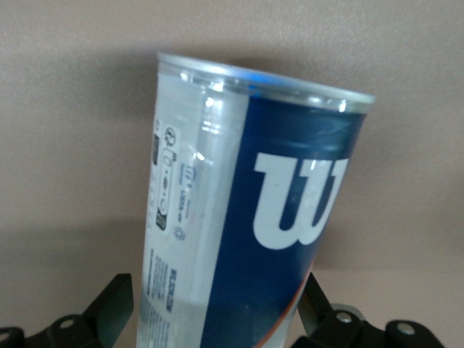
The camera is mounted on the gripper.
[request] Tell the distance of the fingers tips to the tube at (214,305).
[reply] 63 millimetres
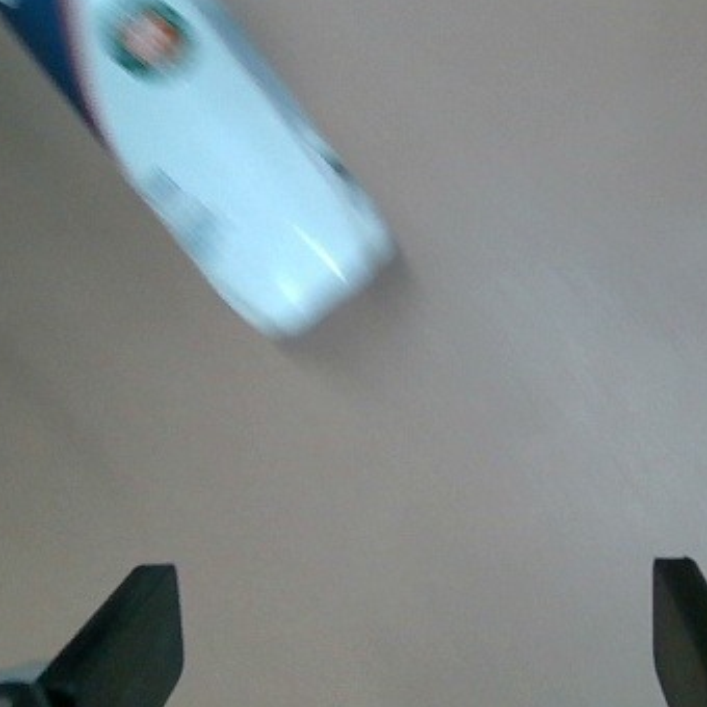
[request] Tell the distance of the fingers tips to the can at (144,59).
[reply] 217 millimetres
